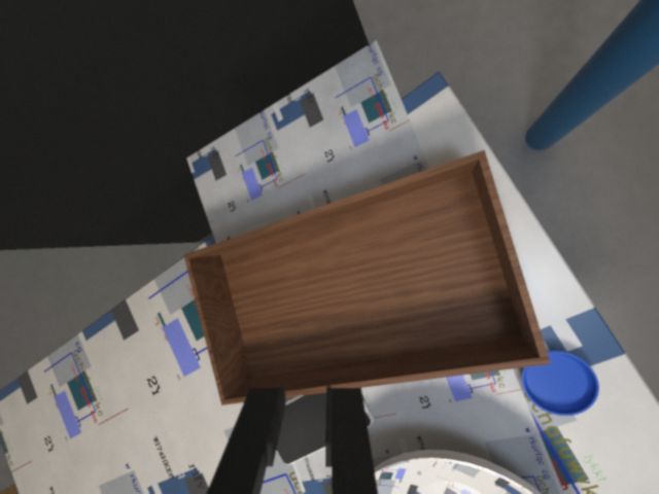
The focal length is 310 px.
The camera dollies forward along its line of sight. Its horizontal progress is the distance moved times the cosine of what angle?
approx. 70 degrees

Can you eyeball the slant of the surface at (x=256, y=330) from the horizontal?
approx. 0 degrees

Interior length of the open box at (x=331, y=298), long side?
approx. 32.1cm

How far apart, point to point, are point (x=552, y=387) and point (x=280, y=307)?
approx. 29.9cm

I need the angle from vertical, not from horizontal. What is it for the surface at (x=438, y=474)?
approx. 67 degrees

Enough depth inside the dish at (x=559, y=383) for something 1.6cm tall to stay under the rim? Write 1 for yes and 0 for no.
0

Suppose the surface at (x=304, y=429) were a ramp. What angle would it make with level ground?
approx. 0 degrees

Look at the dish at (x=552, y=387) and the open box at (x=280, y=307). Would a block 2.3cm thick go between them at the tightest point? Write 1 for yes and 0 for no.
0

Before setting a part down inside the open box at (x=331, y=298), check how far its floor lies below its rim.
approx. 5.7cm

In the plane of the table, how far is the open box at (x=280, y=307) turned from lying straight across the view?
approx. 17 degrees

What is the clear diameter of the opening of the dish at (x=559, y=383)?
approx. 5.7cm

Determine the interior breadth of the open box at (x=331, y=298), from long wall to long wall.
approx. 16.9cm

